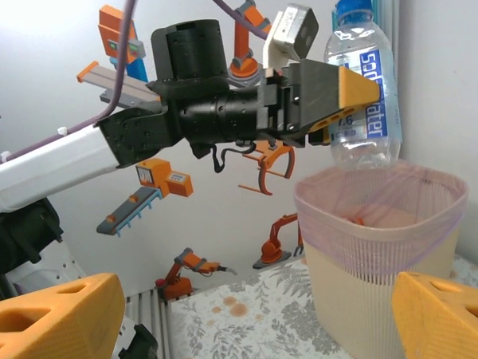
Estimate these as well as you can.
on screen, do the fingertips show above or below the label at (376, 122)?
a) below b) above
a
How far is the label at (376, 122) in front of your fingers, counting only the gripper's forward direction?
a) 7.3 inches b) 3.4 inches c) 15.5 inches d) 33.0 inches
a
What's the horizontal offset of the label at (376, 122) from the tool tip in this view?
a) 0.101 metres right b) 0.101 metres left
a
